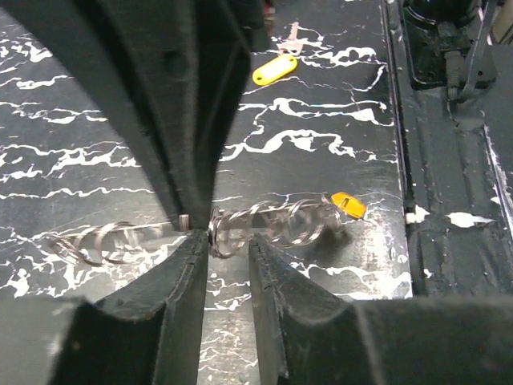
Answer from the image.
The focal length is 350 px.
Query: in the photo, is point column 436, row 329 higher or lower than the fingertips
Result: lower
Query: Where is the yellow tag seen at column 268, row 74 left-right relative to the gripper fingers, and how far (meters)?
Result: right by 0.04 meters
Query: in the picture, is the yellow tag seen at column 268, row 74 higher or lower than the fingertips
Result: higher
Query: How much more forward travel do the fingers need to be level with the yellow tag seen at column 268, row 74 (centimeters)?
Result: 24 centimeters
